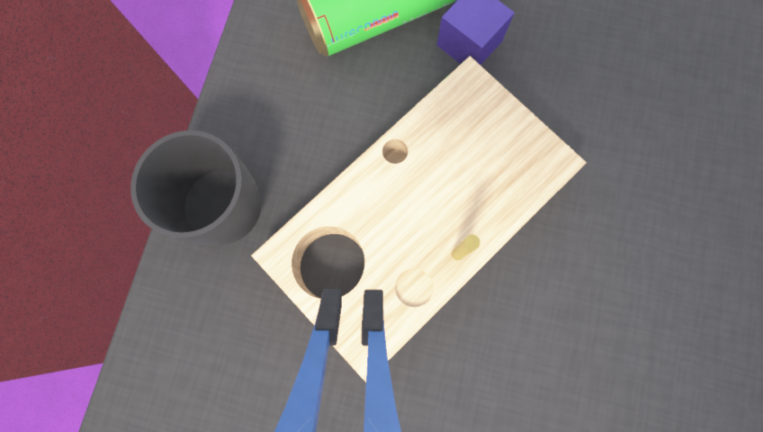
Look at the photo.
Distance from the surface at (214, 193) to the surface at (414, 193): 15.0 cm
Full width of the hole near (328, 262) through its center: 4.9 cm
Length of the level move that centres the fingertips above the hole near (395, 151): 10.5 cm
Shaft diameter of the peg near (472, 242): 0.9 cm
